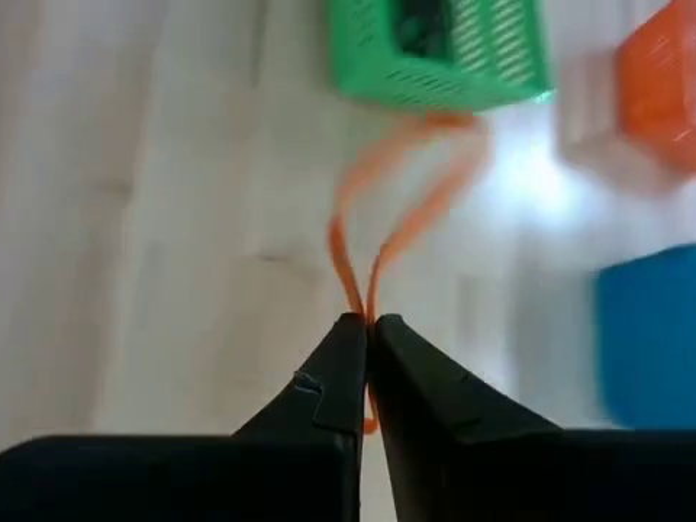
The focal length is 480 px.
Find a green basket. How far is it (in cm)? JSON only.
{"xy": [393, 79], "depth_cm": 21.6}
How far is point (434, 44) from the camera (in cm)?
28.8
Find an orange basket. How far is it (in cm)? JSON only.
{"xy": [683, 55], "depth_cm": 35.0}
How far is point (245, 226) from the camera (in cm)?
21.2
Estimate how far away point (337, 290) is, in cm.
23.0
